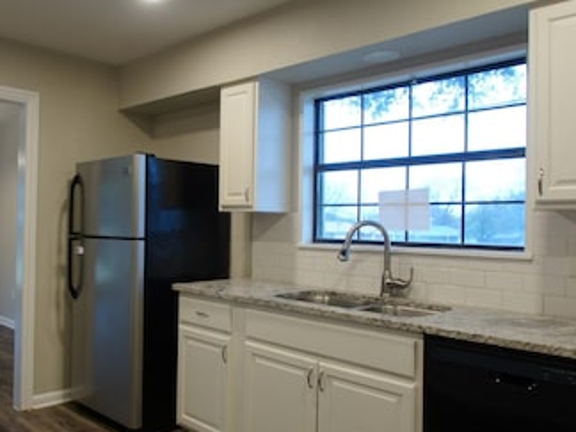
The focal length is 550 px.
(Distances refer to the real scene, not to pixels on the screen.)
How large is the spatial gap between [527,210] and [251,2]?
170cm

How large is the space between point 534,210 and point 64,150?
293 centimetres

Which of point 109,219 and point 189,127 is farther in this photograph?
point 189,127

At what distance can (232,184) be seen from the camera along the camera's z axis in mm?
3264

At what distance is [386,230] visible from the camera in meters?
2.94

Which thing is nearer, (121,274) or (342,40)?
(342,40)

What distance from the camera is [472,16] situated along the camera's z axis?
2310 millimetres

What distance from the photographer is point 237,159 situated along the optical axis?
3.23 m

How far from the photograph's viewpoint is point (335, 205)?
11.0 ft

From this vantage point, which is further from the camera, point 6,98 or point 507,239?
point 6,98

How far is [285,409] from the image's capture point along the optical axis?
2.62 meters

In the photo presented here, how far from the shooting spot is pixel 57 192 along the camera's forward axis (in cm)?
368

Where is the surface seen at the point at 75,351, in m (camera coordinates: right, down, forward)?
(-1.45, 0.92, 3.61)

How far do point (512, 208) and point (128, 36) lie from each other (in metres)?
2.42

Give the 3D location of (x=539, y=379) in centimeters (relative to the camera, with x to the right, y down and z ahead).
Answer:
(78, 51, 189)

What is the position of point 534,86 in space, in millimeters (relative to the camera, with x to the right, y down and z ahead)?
(905, -490, 2184)

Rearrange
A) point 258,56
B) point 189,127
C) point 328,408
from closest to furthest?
point 328,408 → point 258,56 → point 189,127

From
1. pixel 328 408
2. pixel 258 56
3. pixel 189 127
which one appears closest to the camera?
pixel 328 408

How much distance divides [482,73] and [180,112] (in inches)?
85.8

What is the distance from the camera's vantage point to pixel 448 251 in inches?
108

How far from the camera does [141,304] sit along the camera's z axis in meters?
3.19

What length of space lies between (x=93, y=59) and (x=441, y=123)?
2490 mm

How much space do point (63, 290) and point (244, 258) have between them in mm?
1313
